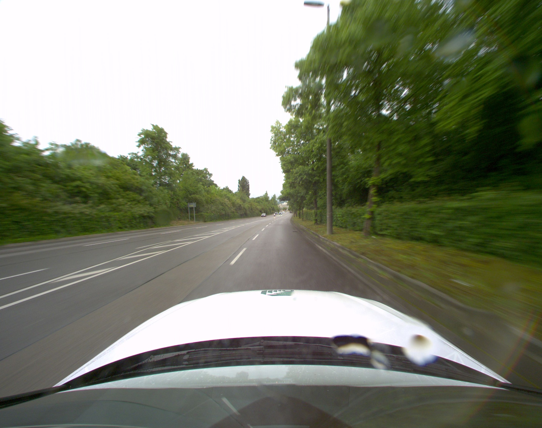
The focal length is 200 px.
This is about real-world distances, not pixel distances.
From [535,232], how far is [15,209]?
64.1 feet

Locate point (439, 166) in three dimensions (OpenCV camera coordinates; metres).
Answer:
(7.73, -2.15, 9.53)

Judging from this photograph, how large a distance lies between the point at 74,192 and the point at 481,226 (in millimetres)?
21134

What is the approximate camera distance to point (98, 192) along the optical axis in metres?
16.7

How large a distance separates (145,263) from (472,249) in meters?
8.42

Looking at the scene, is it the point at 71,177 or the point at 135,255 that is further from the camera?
the point at 71,177

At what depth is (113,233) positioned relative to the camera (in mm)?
15404

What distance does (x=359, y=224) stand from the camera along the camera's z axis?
32.2 ft

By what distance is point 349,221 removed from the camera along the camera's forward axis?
10896 millimetres

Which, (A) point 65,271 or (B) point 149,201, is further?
(B) point 149,201

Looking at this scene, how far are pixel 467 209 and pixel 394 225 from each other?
7.95ft

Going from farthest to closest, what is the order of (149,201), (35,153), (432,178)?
1. (149,201)
2. (35,153)
3. (432,178)

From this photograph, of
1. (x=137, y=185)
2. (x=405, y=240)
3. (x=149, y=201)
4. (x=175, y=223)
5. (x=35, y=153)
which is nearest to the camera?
(x=405, y=240)

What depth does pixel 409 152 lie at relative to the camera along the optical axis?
7.42m

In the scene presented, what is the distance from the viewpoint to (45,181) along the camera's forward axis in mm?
13257

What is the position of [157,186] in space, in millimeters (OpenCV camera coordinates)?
(-16251, -3595, 28028)

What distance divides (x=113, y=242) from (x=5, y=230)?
16.1 ft

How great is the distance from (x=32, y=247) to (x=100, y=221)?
6161 mm

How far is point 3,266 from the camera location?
5901mm

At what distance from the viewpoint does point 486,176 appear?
8.58 metres

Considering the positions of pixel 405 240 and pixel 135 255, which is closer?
pixel 405 240

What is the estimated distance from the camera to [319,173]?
17190mm

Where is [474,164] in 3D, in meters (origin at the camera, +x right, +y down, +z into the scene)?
(8.84, -2.11, 8.97)
